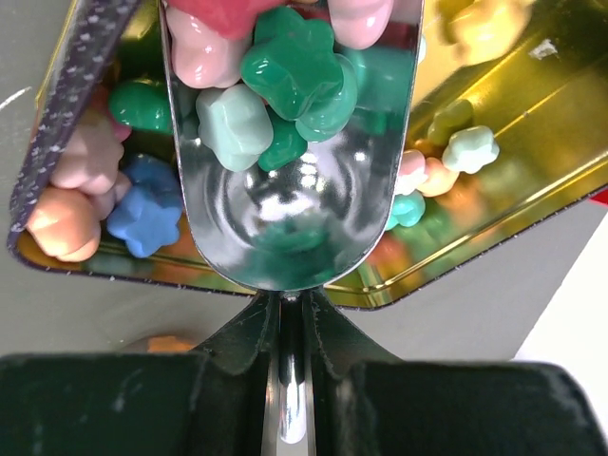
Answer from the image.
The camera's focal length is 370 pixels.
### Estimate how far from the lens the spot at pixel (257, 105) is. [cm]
About 10.6 centimeters.

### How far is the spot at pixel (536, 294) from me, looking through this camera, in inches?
Somewhere near 20.5 inches.

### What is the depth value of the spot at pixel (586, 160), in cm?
It's 16.0 centimeters away.

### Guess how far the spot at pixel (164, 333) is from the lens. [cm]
Roughly 22.1 centimeters from the viewpoint.

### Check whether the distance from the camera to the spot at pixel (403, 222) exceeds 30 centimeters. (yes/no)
No

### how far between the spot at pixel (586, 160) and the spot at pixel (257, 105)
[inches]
About 5.8 inches.

